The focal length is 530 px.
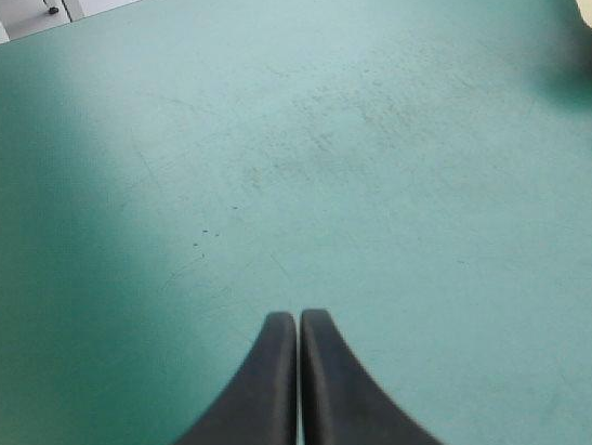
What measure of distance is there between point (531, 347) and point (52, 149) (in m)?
0.417

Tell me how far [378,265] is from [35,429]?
0.741ft

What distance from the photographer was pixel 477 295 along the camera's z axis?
1.090ft

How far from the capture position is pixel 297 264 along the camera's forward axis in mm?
365

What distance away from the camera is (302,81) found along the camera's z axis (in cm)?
51.3

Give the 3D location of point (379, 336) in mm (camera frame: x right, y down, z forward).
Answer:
(50, 68, 322)

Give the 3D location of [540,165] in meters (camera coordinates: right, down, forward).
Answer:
(0.182, -0.043, 0.401)

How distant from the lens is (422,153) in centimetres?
42.5

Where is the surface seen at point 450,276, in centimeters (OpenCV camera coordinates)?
(9.9, 3.4, 34.4)

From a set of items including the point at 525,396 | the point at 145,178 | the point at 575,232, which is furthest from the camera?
the point at 145,178

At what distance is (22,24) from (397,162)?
89.19 inches

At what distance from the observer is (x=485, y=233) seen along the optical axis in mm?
364

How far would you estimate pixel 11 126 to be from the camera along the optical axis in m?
0.516

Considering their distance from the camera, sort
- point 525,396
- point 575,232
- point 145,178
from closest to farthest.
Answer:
point 525,396 < point 575,232 < point 145,178

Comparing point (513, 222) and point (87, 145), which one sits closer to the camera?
point (513, 222)

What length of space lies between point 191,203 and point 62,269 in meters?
0.103

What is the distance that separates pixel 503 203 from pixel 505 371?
0.130 m

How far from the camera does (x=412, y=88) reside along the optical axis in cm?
48.5

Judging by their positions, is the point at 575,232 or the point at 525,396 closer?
the point at 525,396

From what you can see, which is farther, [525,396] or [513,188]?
[513,188]

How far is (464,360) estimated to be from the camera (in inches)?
12.02

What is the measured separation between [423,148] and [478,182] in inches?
2.13

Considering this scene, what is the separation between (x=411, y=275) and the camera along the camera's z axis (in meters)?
0.348
